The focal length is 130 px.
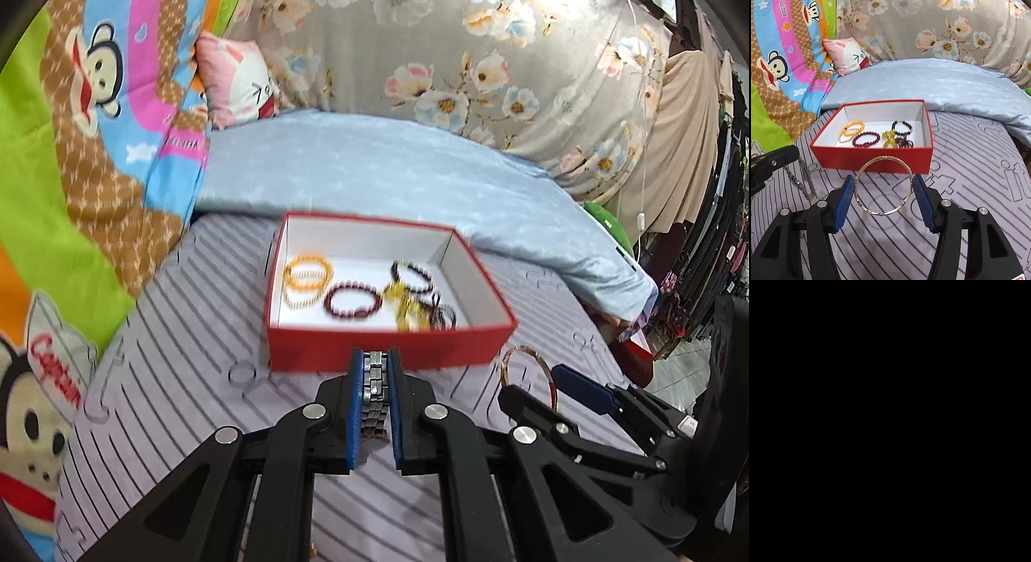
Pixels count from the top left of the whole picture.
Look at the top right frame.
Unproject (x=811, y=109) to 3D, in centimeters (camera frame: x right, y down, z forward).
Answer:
(-32.2, -12.9, 46.7)

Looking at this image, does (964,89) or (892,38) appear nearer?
(964,89)

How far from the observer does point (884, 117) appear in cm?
37.7

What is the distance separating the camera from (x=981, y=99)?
397 millimetres

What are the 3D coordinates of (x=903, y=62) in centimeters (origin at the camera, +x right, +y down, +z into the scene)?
(10.5, -61.0, 92.2)

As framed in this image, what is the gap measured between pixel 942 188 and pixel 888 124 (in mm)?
224

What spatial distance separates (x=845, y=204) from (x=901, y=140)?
22.6cm

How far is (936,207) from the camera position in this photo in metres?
0.074

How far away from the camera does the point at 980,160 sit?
0.238 m

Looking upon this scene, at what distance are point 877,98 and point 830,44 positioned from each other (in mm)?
740

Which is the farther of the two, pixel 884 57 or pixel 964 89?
pixel 884 57

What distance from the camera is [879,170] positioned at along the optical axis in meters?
0.245

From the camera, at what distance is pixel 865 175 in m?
0.246

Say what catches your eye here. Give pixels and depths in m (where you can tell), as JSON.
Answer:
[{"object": "light blue quilt", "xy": [947, 86], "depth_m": 0.496}, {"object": "cartoon monkey blanket", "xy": [754, 75]}, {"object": "yellow bead bracelet", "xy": [851, 130]}, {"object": "red box", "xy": [860, 156], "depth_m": 0.222}, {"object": "pink cushion", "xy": [849, 53], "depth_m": 0.813}, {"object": "rose-gold bangle", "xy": [883, 185]}]

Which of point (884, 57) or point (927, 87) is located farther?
point (884, 57)

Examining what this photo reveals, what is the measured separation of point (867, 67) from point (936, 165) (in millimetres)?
1025

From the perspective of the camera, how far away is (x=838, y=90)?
572mm

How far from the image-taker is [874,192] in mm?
218
